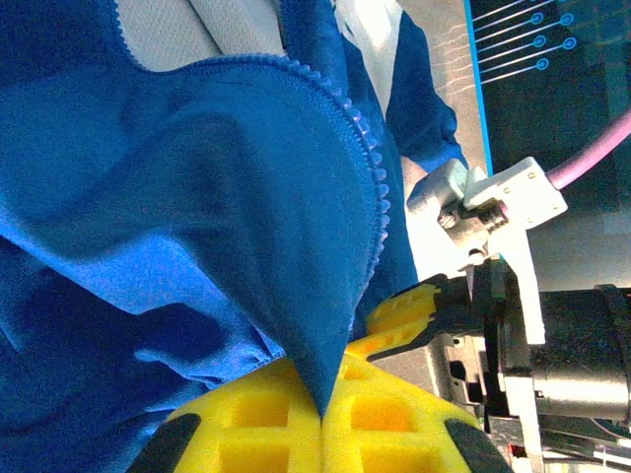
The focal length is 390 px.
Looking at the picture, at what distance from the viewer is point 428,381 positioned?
6.81 inches

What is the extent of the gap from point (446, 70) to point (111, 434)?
0.548m

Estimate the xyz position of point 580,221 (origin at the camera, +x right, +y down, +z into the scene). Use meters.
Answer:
(0.437, -0.024, 0.626)

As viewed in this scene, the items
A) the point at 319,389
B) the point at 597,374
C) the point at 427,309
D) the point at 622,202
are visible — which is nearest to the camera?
the point at 319,389

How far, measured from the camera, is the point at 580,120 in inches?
23.81

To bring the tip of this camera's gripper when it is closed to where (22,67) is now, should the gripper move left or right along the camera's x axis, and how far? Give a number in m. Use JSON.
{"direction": "left", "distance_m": 0.098}

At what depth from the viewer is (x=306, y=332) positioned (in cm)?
7.8

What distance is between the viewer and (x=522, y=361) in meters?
0.151

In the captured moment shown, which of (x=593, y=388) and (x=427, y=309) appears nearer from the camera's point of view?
(x=593, y=388)

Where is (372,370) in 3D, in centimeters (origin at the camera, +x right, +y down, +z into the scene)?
(1.2, 2.8, 8.0)

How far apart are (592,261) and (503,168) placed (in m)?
0.210

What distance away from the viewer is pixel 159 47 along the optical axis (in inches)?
6.99

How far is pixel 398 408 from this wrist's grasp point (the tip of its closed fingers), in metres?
0.027

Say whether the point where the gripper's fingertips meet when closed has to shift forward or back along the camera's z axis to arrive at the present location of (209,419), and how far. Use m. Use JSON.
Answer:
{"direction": "back", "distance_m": 0.030}

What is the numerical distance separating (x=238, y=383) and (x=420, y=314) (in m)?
0.147

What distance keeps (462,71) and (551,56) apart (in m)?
0.163

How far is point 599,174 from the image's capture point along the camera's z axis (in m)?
0.601

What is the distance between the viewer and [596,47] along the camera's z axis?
22.81 inches

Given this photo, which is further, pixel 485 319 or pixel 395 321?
pixel 395 321

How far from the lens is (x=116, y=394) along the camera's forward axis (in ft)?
0.457

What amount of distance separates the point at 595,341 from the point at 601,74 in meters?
0.608

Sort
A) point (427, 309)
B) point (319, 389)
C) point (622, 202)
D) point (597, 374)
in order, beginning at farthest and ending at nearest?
1. point (622, 202)
2. point (427, 309)
3. point (597, 374)
4. point (319, 389)

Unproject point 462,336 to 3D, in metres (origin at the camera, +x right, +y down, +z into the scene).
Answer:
(0.065, 0.044, 0.168)

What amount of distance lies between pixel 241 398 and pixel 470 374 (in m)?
0.134

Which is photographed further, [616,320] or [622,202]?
[622,202]

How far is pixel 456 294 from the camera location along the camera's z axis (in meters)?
0.200

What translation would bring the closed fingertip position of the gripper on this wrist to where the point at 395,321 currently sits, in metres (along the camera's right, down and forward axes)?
(0.043, 0.013, 0.119)
